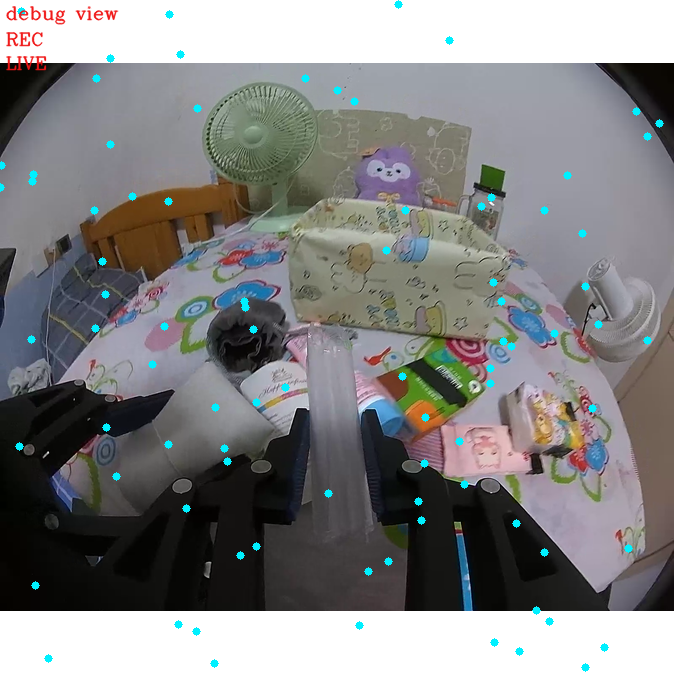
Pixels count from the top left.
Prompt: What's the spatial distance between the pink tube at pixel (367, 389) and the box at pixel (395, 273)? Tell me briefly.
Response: Around 9.8 cm, point to point.

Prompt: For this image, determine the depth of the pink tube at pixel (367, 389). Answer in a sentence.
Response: It's about 16.7 cm away.

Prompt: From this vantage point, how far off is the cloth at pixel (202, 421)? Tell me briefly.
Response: 11.4 cm or so.

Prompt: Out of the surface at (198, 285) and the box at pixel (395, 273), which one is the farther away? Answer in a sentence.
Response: The surface at (198, 285) is more distant.

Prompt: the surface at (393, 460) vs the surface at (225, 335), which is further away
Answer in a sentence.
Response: That would be the surface at (225, 335).

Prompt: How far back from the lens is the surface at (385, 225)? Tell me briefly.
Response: Maybe 30.9 cm.

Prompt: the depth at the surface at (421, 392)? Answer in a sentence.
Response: I'd say 16.8 cm.

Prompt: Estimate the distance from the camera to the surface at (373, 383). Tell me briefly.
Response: 17.6 cm, roughly.

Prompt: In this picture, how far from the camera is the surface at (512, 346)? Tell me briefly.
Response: Depth: 24.2 cm.

